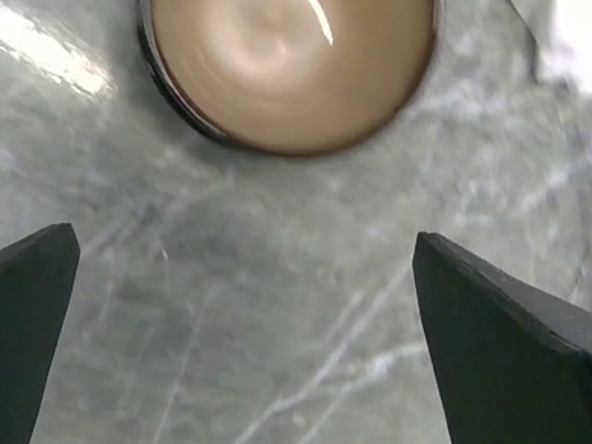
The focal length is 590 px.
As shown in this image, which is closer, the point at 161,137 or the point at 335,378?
the point at 161,137

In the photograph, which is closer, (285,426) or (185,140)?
(185,140)

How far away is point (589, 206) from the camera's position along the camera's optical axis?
1.291 feet

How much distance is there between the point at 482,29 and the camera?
0.338 meters

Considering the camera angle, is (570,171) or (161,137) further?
(570,171)

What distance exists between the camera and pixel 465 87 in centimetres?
34.1

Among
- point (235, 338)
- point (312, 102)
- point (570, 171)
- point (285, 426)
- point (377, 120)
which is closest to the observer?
point (377, 120)

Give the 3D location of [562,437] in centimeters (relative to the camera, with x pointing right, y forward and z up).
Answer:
(3.4, 7.9, -2.7)

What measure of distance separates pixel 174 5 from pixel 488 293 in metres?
0.162

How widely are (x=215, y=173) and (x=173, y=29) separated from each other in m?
0.092

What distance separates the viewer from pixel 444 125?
0.339 m

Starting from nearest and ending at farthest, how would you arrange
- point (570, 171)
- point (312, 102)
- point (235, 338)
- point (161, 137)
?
point (312, 102) → point (161, 137) → point (235, 338) → point (570, 171)

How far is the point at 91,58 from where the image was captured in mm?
258

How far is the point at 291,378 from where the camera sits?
32.7 cm

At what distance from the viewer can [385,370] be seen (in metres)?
0.350

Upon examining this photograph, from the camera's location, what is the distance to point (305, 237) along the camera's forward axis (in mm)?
316

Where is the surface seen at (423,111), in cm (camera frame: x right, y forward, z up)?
(7.1, 33.2, 6.2)

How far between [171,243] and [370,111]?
11.8cm

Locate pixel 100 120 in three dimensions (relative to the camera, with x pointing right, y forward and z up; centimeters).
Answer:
(-9.0, 26.5, 4.7)

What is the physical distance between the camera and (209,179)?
0.952 feet

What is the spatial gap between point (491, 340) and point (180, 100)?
5.39 inches

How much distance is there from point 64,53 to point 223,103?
81 millimetres
